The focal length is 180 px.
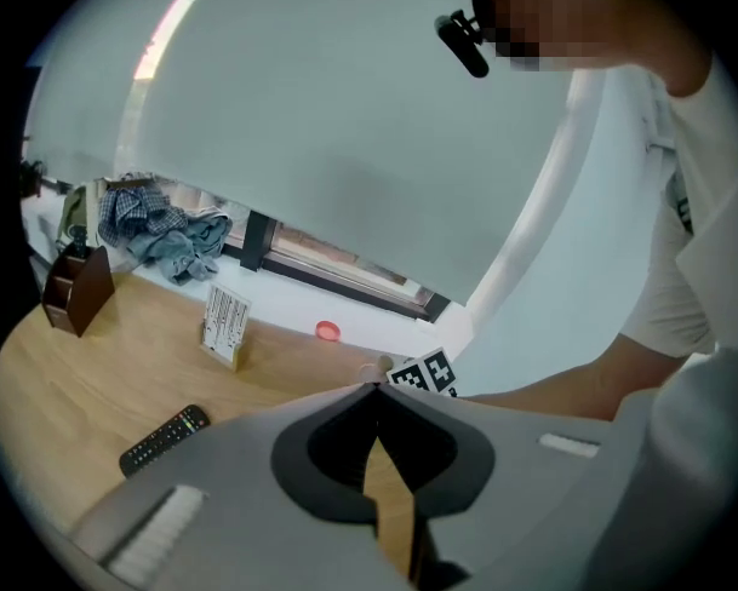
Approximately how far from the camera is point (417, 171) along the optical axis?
0.521 meters

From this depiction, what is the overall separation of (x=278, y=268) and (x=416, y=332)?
0.690 m

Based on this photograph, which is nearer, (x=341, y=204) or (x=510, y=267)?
(x=341, y=204)

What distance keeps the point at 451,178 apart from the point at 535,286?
19.98 inches

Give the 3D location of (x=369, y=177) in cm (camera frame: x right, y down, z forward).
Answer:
(-0.2, -37.8, 52.3)

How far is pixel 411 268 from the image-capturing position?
2.218 ft

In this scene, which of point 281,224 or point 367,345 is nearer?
point 367,345

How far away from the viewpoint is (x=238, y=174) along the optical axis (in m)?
0.464

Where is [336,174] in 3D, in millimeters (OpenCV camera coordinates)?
(-105, -380, 509)

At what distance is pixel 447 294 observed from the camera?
730mm

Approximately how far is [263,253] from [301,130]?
1.564ft

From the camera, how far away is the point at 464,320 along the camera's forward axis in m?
0.800

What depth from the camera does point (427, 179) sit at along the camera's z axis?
535 mm

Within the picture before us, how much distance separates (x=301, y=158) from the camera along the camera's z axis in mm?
470

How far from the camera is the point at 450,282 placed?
0.714m

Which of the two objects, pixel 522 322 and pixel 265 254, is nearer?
pixel 522 322

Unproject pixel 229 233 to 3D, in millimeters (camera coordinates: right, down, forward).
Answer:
(-611, -270, 669)

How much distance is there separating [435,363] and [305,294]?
0.563 m

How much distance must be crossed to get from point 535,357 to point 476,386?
0.928ft

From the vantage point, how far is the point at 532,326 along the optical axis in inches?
21.13

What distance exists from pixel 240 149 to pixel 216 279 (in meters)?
0.441
